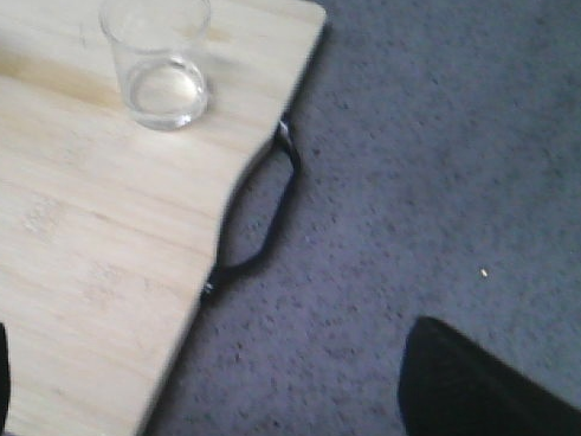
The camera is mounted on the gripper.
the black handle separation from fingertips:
14.6 centimeters
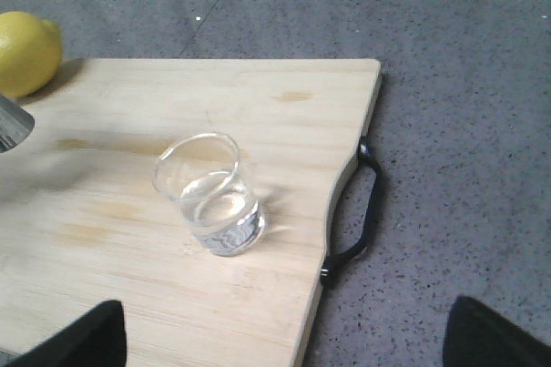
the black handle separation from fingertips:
14.0 centimeters
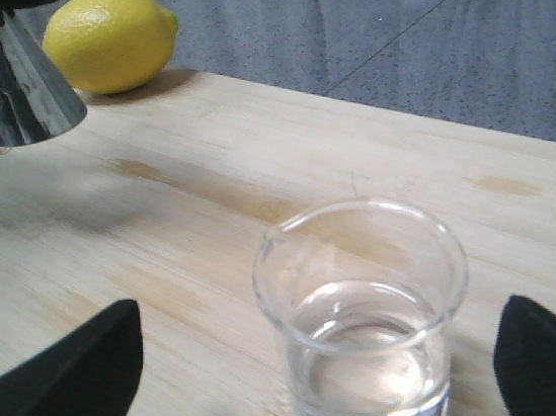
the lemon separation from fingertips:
26.9 centimeters
